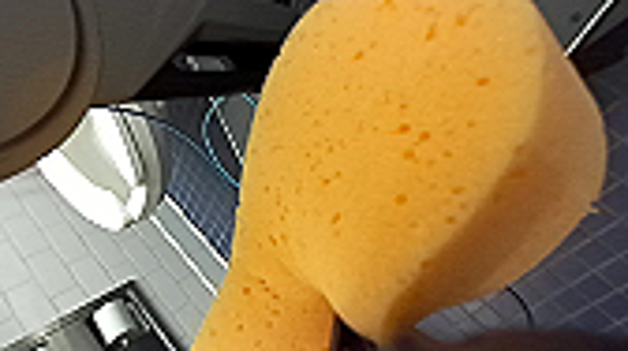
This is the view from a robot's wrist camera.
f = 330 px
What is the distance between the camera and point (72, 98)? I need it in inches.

Point (72, 98) is at a depth of 5.3 inches.

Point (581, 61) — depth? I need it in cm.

Point (581, 61) appears at a camera distance of 35.3 centimetres.

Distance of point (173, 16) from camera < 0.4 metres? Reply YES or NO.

YES

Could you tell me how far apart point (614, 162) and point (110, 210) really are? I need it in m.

As the crow flies, point (614, 162) to point (110, 210) is 1.013 metres.

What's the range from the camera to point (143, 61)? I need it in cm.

Point (143, 61) appears at a camera distance of 18.5 centimetres.

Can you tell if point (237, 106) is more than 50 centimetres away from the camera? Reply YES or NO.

YES

